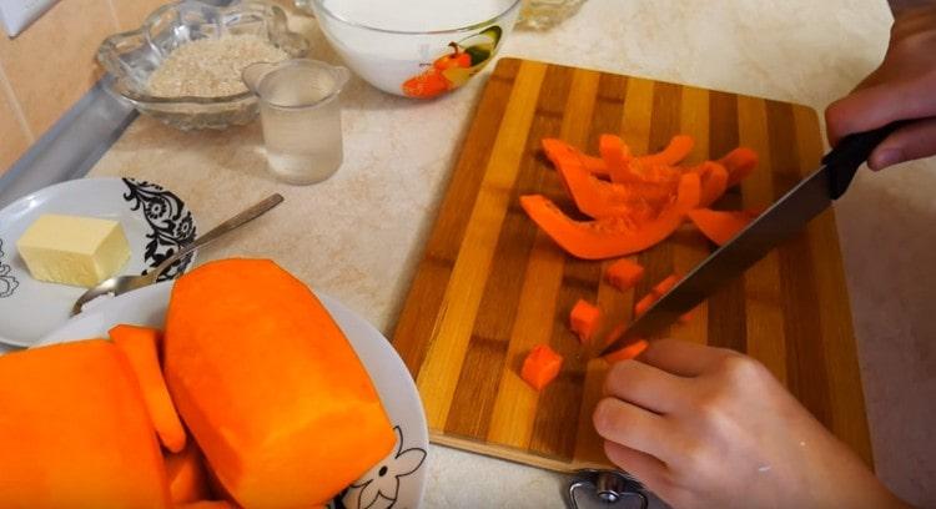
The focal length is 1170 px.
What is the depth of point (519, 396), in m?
0.666
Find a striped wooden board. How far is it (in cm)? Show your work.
Location: (539, 283)
Edges: (408, 295), (835, 235)
Apparent size = sqrt((835 - 408)**2 + (295 - 235)**2) = 431 px
Physical size ~ 27.0 cm
Depth = focal length * physical size / apparent size = 1170 * 27.0 / 431 = 73.3 cm
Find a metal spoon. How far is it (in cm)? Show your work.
Location: (169, 261)
Edges: (71, 311), (281, 198)
Apparent size = sqrt((281 - 71)**2 + (311 - 198)**2) = 238 px
Physical size ~ 14.2 cm
Depth = focal length * physical size / apparent size = 1170 * 14.2 / 238 = 69.8 cm
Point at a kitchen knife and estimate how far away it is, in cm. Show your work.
Location: (758, 236)
Edges: (600, 353), (905, 121)
Apparent size = sqrt((905 - 600)**2 + (353 - 121)**2) = 383 px
Physical size ~ 22.3 cm
Depth = focal length * physical size / apparent size = 1170 * 22.3 / 383 = 68.1 cm
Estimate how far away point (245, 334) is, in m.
0.563
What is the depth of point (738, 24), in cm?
99.6
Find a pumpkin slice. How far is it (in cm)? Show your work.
Location: (612, 227)
Edges: (546, 232), (698, 202)
Apparent size = sqrt((698 - 546)**2 + (232 - 202)**2) = 155 px
Physical size ~ 10.0 cm
Depth = focal length * physical size / apparent size = 1170 * 10.0 / 155 = 75.5 cm
